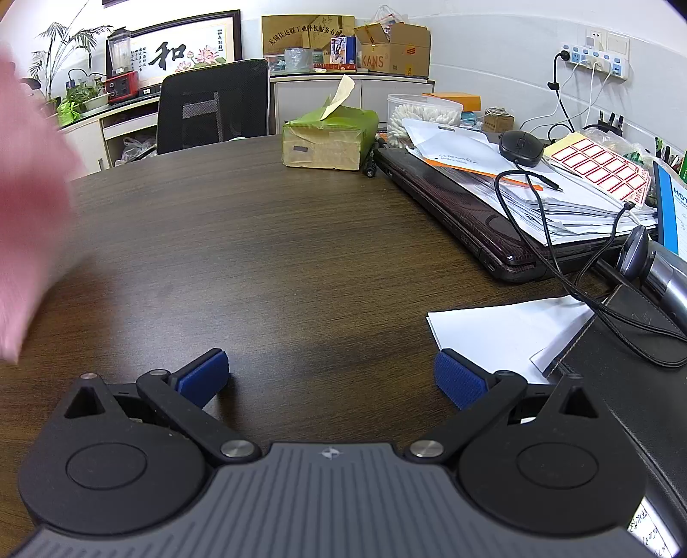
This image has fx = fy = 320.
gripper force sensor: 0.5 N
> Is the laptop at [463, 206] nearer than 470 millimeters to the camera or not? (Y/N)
Y
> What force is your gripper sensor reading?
My gripper force sensor reads 0.5 N.
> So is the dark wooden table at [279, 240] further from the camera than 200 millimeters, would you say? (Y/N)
Y
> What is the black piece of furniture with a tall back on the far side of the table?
It is an office chair.
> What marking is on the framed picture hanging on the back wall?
It has a large black Chinese character, with pink flowers beside it.
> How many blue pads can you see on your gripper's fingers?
Two blue pads.
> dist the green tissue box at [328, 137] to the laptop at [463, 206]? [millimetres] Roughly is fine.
about 188 millimeters
